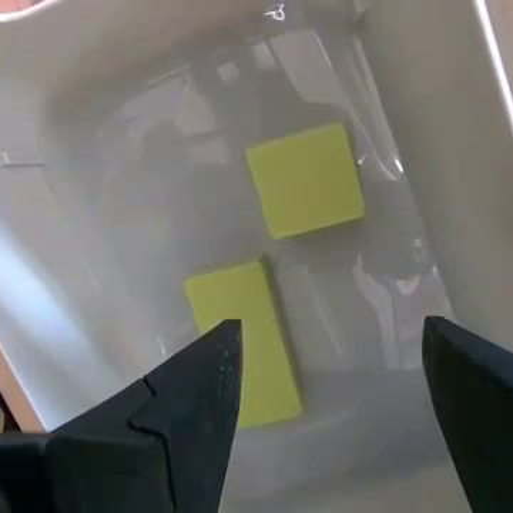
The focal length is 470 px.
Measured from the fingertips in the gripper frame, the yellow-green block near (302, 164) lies 1 cm left, 3 cm up and 5 cm forward.
